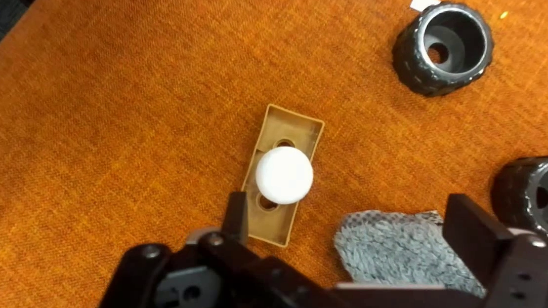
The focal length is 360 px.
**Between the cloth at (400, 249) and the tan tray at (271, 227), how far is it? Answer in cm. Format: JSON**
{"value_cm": 8.5}

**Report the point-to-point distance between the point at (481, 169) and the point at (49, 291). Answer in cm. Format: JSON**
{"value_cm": 31.2}

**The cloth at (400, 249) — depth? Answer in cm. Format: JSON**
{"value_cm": 22.0}

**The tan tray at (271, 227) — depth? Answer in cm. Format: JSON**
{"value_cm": 25.0}

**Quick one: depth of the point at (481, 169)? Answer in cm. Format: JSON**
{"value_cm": 26.7}

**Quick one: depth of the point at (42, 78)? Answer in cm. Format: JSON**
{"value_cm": 25.5}

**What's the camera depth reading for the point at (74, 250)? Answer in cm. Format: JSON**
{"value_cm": 24.2}

